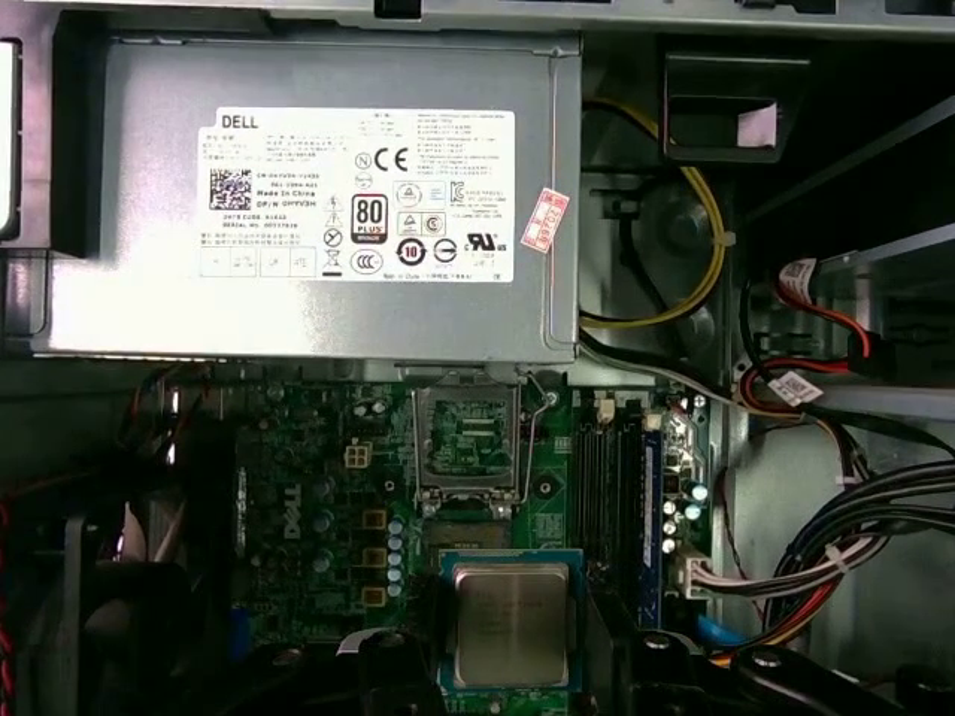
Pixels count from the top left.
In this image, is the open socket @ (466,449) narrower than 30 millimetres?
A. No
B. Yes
A
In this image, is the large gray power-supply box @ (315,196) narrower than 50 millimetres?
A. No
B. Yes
A
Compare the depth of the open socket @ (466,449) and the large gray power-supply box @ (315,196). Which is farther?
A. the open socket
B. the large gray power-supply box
A
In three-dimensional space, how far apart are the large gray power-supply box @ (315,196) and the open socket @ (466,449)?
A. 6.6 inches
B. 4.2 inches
A
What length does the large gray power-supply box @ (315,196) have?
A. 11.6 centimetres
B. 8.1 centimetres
A
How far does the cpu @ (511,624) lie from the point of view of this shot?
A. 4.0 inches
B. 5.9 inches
B
